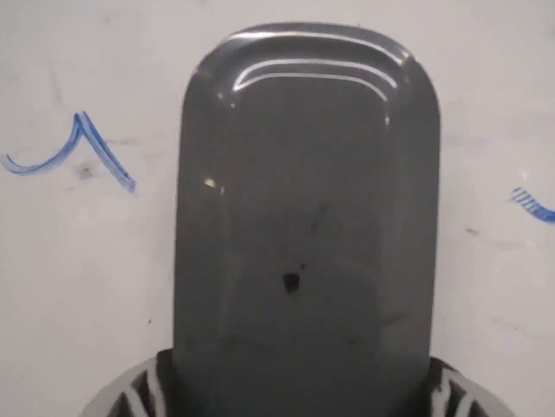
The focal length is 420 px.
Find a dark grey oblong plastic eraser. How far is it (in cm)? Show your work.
Location: (309, 124)
Endpoints: (174, 280), (433, 291)
Span in pixels = sqrt((433 - 174)**2 + (291 - 280)**2) = 259 px
True span ~ 6.0 cm
Distance = focal length * true span / span in pixels = 420 * 6.0 / 259 = 9.7 cm
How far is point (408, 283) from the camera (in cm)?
9.6
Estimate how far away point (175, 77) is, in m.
0.119
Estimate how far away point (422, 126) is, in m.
0.093
